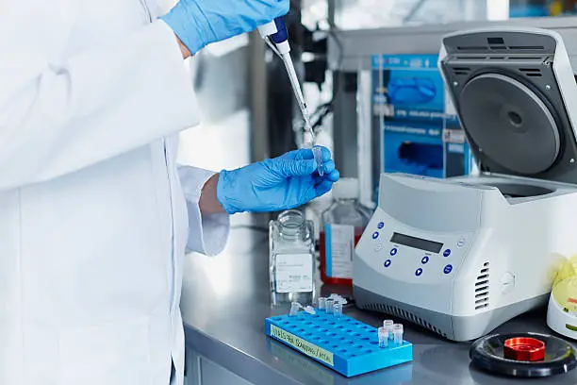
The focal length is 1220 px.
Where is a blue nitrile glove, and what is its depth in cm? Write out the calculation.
Position in the image: (276, 183)
Edge pixels: (217, 196), (336, 169)
Size in the image = √((336 − 217)² + (196 − 169)²) = 122 px
Physical size ≈ 16.8 cm
Depth = focal length × physical size / size in the image = 1220 × 16.8 / 122 = 168.0 cm
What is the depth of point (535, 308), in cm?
158.6
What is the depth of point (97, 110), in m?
1.370
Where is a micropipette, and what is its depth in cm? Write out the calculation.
Position in the image: (283, 51)
Edge pixels: (272, 23), (322, 174)
Size in the image = √((322 − 272)² + (174 − 23)²) = 159 px
Physical size ≈ 20.5 cm
Depth = focal length × physical size / size in the image = 1220 × 20.5 / 159 = 157.3 cm
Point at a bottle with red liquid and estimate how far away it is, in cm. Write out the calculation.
Position in the image: (341, 232)
Edge pixels: (333, 283), (351, 178)
Size in the image = √((351 − 333)² + (283 − 178)²) = 107 px
Physical size ≈ 15.8 cm
Depth = focal length × physical size / size in the image = 1220 × 15.8 / 107 = 180.1 cm
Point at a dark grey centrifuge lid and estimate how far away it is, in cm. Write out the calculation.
Position in the image: (509, 124)
Edge pixels: (469, 81), (551, 165)
Size in the image = √((551 − 469)² + (165 − 81)²) = 117 px
Physical size ≈ 16.2 cm
Depth = focal length × physical size / size in the image = 1220 × 16.2 / 117 = 168.9 cm
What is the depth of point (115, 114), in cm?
137.9
